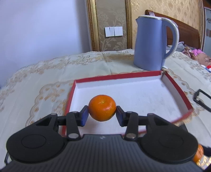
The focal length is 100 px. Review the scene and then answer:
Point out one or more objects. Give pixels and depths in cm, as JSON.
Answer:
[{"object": "red tray", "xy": [175, 86], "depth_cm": 25.3}, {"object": "blue kettle", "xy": [153, 43], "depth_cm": 32.9}]

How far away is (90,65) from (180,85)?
1.323 ft

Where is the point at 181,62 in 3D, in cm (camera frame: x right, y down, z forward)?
(47.9, -12.5, 44.8)

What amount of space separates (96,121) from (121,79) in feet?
0.534

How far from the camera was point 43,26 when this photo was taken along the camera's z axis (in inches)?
25.88

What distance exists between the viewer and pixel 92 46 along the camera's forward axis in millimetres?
820

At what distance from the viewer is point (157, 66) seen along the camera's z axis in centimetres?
37.7

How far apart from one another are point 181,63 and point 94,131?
59.6cm

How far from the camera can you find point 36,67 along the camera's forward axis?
1.748 ft

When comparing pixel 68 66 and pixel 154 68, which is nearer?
pixel 154 68

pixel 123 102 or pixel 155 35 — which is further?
pixel 155 35

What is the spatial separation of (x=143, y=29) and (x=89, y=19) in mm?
548

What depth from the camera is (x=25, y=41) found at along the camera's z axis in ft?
2.126

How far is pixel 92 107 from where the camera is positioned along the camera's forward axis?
0.138m

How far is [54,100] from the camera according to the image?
0.286 m

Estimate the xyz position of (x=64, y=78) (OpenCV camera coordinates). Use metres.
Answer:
(-0.157, -0.019, 0.385)

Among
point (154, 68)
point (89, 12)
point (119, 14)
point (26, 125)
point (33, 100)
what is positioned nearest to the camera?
point (26, 125)

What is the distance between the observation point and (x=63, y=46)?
2.700 ft
